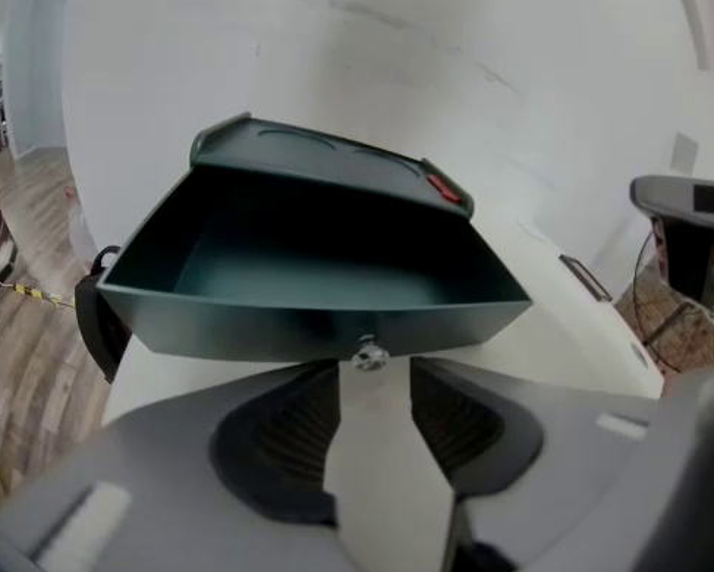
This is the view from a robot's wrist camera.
- which one is more distant the spot at (402, 157) or the spot at (296, 85)
- Out of the spot at (402, 157) and the spot at (296, 85), the one further from the camera is the spot at (296, 85).
- which one is more distant the spot at (506, 182) or the spot at (232, 147)
- Out of the spot at (506, 182) and the spot at (232, 147), the one further from the camera is the spot at (506, 182).
- From the camera, how far is the spot at (197, 126)?
- The estimated depth of the spot at (197, 126) from the camera is 12.5 in.
- Where along the depth axis is the spot at (367, 99), counting from the camera?
- The spot at (367, 99) lies at roughly 12.8 in from the camera.
- Estimate the distance from the camera to the spot at (417, 63).
- From where the picture was taken, the spot at (417, 63) is about 11.0 in away.
- Next, the distance between the spot at (197, 126) and the spot at (402, 157).
- Going straight from the spot at (197, 126) to the spot at (402, 157) covers 16.1 in.
